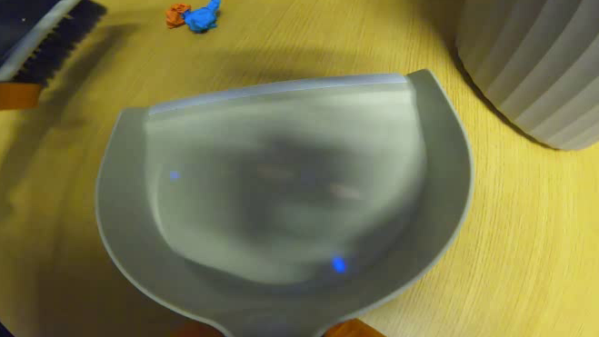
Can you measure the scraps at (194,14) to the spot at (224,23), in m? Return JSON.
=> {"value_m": 0.033}
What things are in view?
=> A grey dustpan, a dark-bristled brush, crumpled orange and blue scraps, and a ribbed grey container are on or above a wooden surface.
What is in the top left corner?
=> A brush with dark bristles
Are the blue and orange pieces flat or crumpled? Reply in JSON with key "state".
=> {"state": "crumpled"}
